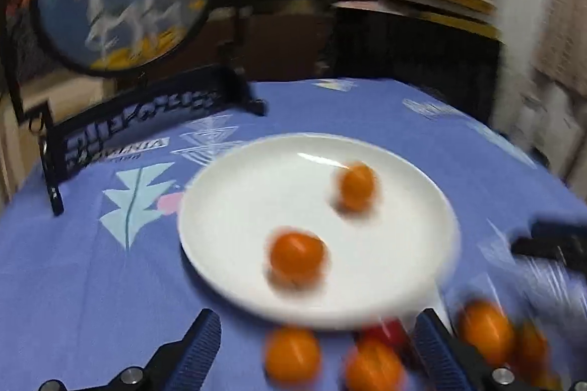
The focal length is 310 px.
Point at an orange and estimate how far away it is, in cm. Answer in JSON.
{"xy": [291, 361], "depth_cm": 17.4}
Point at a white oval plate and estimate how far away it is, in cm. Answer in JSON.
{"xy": [387, 258], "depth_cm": 27.2}
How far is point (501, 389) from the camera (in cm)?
6.3
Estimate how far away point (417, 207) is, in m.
0.314
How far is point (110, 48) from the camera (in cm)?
30.8
